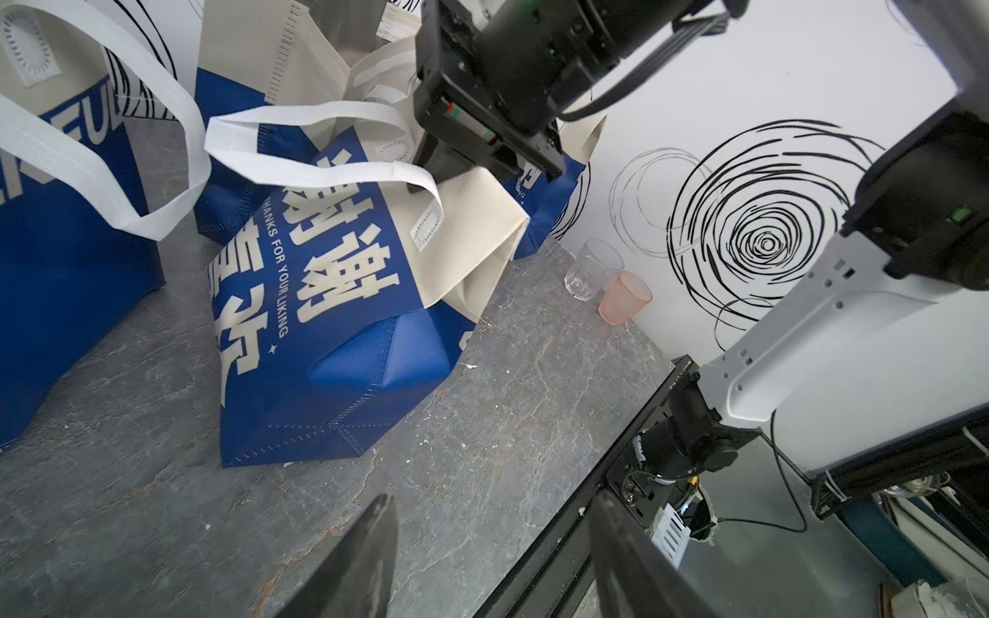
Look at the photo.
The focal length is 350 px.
Still short of the bag @ column 80, row 269 after the jaws advance 14 in straight ahead? Write 1 for yes and 0 for no.
=> 0
To line the hand up with the white handle strap @ column 152, row 226, how far left or right, and how far up or down? Tell me briefly.
=> Translate 7.5 in left and 1.6 in up.
Would moving the gripper 7 in in its pointing direction leave it still before the white handle strap @ column 152, row 226? Write 1 for yes and 0 for no.
=> 0
What up/down adjustment of the end effector, in its own frame, centers it on the bag @ column 80, row 269? Tell me briefly.
=> 0.3 in up.
Which side of the fingers is the bag @ column 80, row 269 on, and how far over? Tell me briefly.
=> Roughly 10.8 in left.
